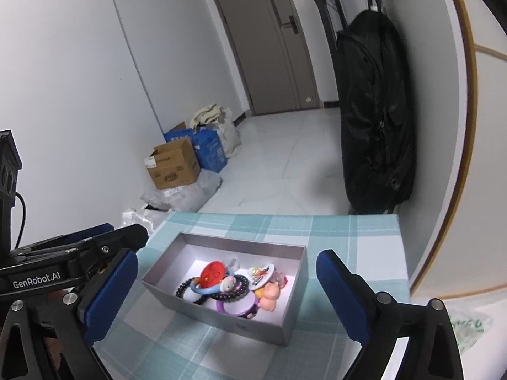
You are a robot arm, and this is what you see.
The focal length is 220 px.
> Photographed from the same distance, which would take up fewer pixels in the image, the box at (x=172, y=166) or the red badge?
the red badge
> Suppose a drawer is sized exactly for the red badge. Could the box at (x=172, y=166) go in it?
no
